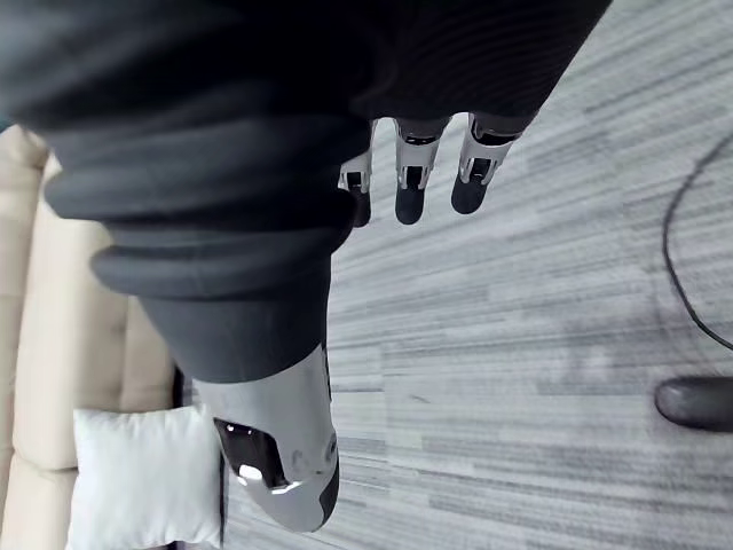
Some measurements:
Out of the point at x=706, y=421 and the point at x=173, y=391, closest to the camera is the point at x=706, y=421.
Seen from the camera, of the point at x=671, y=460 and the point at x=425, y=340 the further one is the point at x=425, y=340.
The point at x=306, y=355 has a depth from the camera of 7cm.
